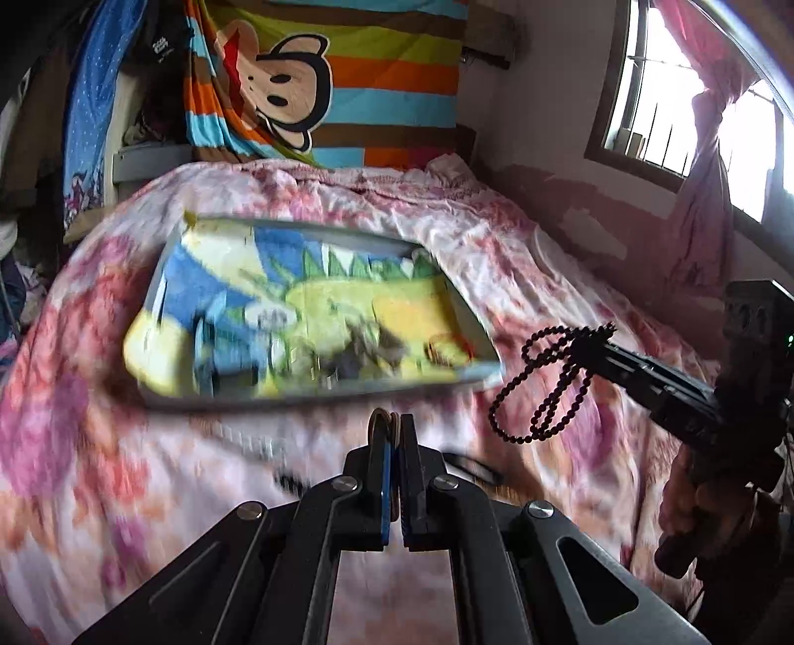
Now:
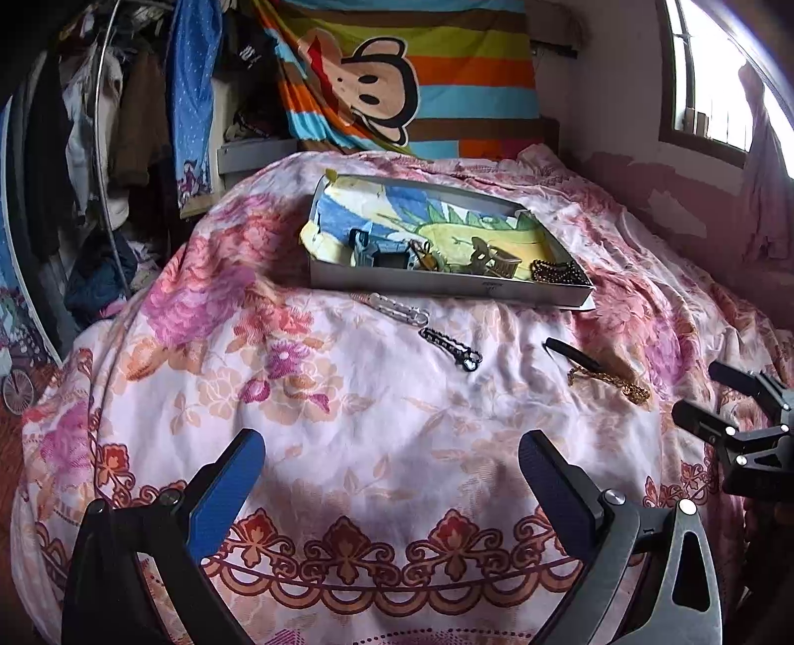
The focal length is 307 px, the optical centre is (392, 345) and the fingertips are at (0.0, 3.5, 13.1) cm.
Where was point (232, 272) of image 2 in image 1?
[69, 382]
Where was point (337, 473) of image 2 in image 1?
out of view
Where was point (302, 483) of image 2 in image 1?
out of view
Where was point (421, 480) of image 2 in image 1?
out of view
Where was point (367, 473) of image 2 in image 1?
out of view
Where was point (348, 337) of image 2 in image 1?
[190, 497]
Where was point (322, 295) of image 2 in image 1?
[158, 428]
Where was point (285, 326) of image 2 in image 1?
[119, 488]
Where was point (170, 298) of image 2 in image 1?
[18, 423]
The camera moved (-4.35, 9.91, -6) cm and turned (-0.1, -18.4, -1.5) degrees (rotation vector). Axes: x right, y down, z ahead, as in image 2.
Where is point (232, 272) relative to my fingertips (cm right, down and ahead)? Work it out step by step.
Same point in image 1: (69, 382)
Lens distortion: too large to triangulate
Estimated depth ≈ 27.5 cm
Right of the camera ≈ -16.2 cm
Down from the camera ≈ -7.5 cm
Offset = (right, down, depth) − fingertips = (-16.2, -7.5, 27.5) − (0.0, 3.5, 13.1) = (-16.2, -11.0, 14.4) cm
Would closing now pinch that exact spot? no
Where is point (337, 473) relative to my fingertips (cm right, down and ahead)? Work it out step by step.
Same point in image 1: out of view, so can't triangulate
Estimated depth ≈ 15.6 cm
Right of the camera ≈ -3.0 cm
Down from the camera ≈ 7.0 cm
Offset = (right, down, depth) − fingertips = (-3.0, 7.0, 15.6) − (0.0, 3.5, 13.1) = (-3.0, 3.5, 2.5) cm
Would closing now pinch that exact spot? no
